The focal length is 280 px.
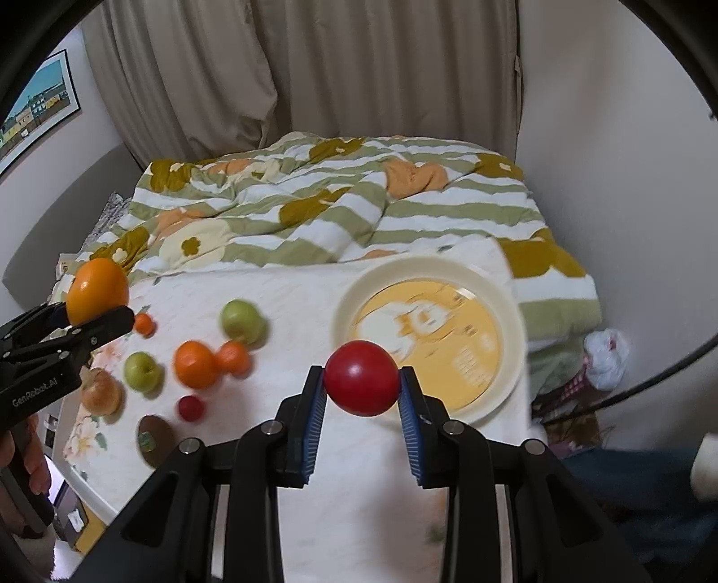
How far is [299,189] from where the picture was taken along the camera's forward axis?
0.854 m

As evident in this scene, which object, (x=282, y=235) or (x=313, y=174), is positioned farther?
(x=313, y=174)

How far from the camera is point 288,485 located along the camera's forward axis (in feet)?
0.205

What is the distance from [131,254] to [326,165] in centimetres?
84.4

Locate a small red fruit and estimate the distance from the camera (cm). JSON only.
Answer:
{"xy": [192, 407], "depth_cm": 24.3}

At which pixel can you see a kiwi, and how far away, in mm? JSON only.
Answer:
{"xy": [155, 434], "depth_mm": 209}

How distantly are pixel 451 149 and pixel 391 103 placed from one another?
0.390 meters

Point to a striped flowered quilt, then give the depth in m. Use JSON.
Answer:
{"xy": [341, 215], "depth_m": 0.633}

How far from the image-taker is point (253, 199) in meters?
0.828

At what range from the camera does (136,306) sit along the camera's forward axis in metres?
0.373

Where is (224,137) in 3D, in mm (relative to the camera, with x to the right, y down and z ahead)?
(-682, -850, 1069)

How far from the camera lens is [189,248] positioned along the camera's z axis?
711 millimetres

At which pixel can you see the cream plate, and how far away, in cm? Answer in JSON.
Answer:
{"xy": [512, 314], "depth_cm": 25.5}

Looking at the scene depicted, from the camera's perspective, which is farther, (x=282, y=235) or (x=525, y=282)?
(x=282, y=235)

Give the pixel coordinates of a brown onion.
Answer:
(101, 393)

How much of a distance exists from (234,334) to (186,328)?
117 mm

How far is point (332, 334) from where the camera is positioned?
264 millimetres

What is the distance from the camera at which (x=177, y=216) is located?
80.3 cm

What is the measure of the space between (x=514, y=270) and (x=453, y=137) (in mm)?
1052

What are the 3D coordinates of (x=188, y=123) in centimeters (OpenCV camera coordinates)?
(-87.2, -93.1, 96.1)

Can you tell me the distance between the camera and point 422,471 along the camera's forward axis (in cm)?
6.2

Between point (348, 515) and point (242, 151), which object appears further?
point (242, 151)
